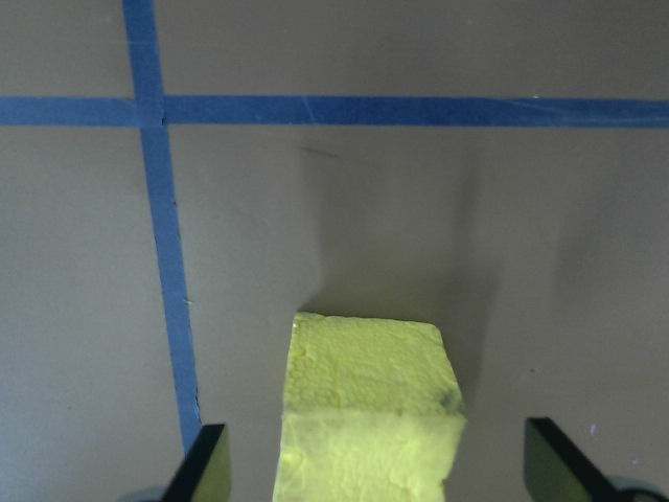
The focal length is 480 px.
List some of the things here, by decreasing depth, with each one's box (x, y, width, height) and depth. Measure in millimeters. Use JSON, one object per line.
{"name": "blue tape", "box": [0, 97, 138, 30], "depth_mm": 170}
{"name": "blue tape", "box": [164, 95, 505, 34], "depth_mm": 169}
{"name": "blue tape", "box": [123, 0, 79, 452], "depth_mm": 160}
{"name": "yellow foam block", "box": [273, 313, 192, 189], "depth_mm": 148}

